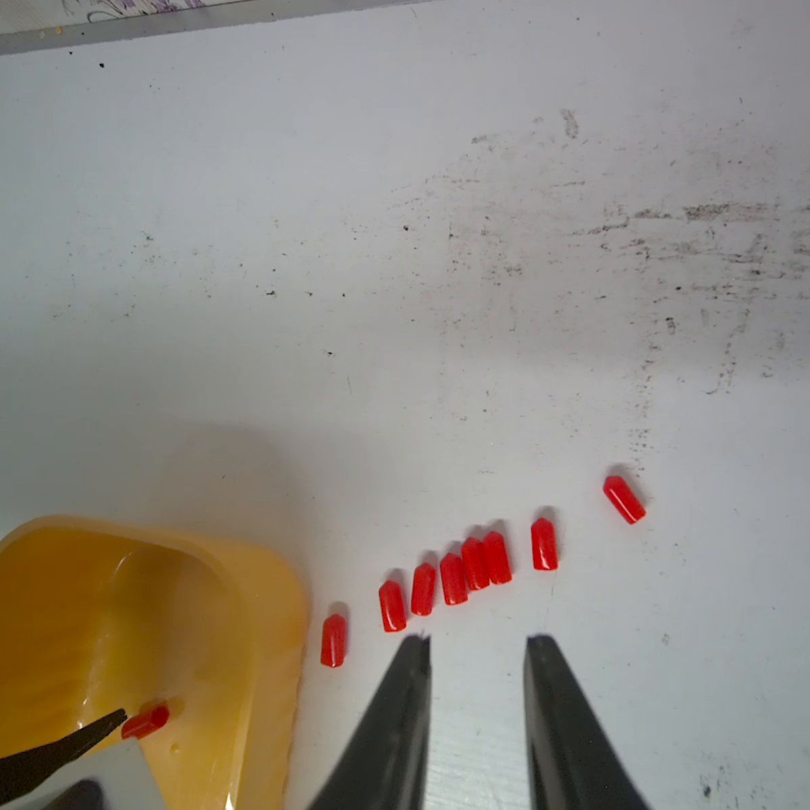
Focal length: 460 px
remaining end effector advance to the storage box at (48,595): 118 mm.
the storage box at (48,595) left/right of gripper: Left.
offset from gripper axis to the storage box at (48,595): 236 mm left; 115 mm down.
